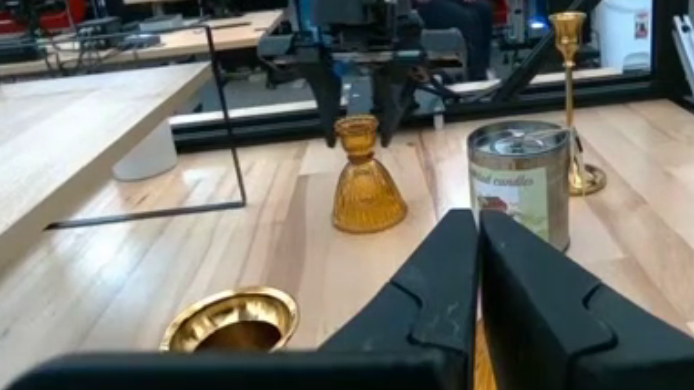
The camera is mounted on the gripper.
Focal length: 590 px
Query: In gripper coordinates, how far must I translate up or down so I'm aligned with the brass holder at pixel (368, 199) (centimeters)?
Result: The gripper should go 16.8cm down.
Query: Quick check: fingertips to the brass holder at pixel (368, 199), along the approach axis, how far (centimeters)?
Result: Estimated 36.6cm.
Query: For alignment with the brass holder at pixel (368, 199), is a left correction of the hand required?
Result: Yes
